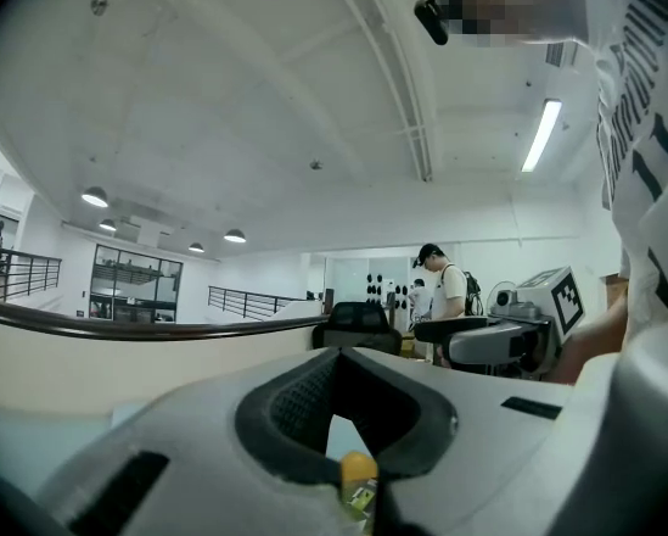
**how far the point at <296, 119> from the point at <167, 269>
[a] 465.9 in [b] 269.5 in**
[b]

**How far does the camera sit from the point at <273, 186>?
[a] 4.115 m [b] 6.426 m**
[a]

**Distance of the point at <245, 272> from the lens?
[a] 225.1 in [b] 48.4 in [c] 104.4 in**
[a]

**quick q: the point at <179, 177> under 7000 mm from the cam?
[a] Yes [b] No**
[a]

